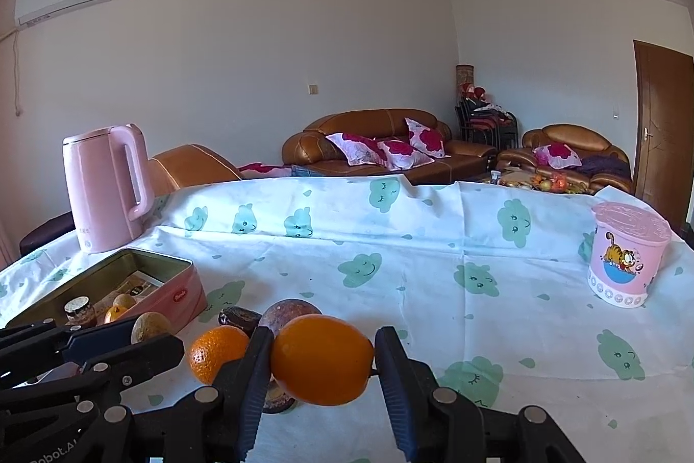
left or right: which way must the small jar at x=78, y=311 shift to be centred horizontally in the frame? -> right
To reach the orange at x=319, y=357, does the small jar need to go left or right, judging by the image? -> right
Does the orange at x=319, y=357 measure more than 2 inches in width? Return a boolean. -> false
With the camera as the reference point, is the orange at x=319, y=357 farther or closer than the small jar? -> closer
